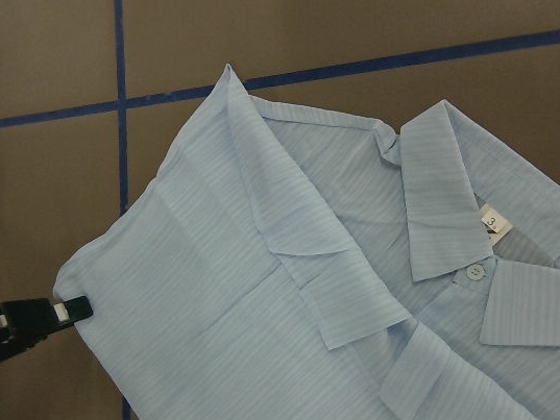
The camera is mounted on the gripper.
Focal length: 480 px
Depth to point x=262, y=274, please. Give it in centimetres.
41.8
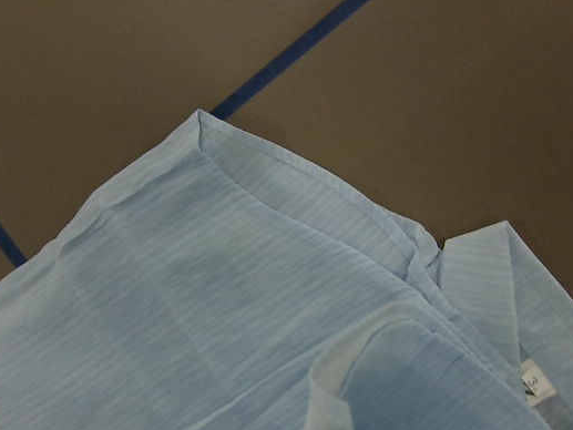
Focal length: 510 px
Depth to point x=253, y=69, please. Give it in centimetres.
32.4
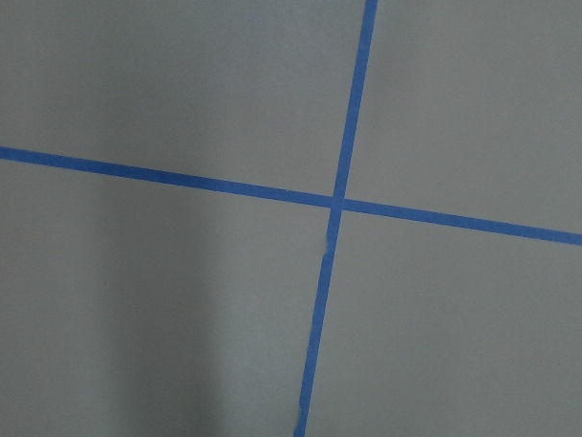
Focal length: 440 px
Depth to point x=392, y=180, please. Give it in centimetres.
37.8
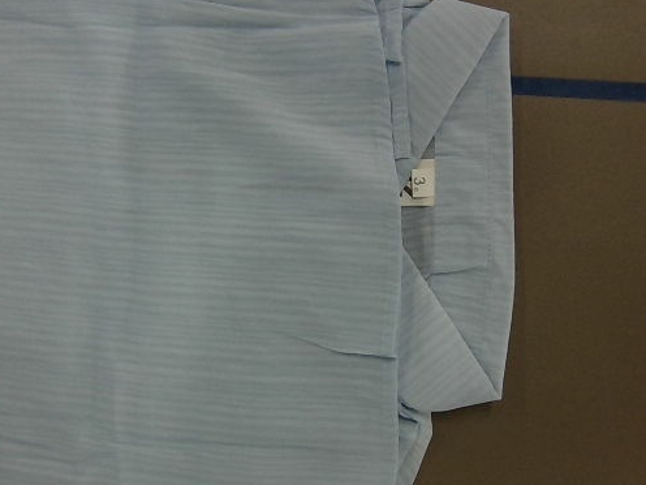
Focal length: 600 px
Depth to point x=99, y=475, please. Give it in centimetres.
33.8
